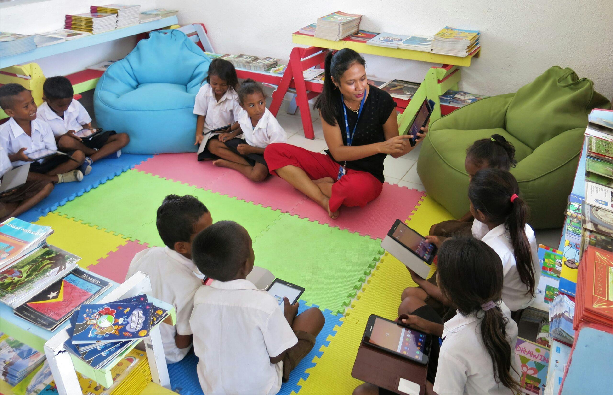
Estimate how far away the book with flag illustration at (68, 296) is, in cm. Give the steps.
Edges: (14, 313), (111, 284)
True size ≈ 27.4 cm
Apparent size = sqrt((111 - 14)^2 + (313 - 284)^2) = 101 px
Focal length ≈ 440 px
Depth = focal length * true size / apparent size = 440 * 27.4 / 101 = 119.4 cm
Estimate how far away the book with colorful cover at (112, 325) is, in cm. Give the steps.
Edges: (75, 324), (150, 320)
True size ≈ 18.9 cm
Apparent size = sqrt((150 - 75)^2 + (324 - 320)^2) = 75 px
Depth = focal length * true size / apparent size = 440 * 18.9 / 75 = 110.9 cm
